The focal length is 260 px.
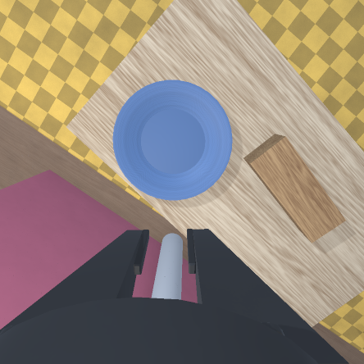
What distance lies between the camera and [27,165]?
1.047m

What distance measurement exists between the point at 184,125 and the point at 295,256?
0.899ft

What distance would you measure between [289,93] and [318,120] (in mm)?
57

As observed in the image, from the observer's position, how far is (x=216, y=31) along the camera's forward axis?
1.116 ft

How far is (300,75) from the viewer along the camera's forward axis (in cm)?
35.4

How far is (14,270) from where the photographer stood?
1.915ft

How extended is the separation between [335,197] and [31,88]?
0.473 m

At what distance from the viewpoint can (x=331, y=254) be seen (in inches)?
16.51

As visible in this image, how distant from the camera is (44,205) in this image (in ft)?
2.760

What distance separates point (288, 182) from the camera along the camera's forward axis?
1.136 feet

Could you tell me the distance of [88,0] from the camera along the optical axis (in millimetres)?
336

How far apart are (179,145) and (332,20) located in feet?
0.839

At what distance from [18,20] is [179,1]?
214 millimetres

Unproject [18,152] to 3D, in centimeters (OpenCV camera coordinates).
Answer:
(-64.7, -11.9, 103.4)

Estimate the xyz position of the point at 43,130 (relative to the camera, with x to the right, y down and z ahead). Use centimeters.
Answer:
(-20.1, -7.5, 38.0)

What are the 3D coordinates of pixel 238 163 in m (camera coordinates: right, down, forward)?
(0.083, -0.027, 0.384)

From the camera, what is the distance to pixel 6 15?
34.2 centimetres
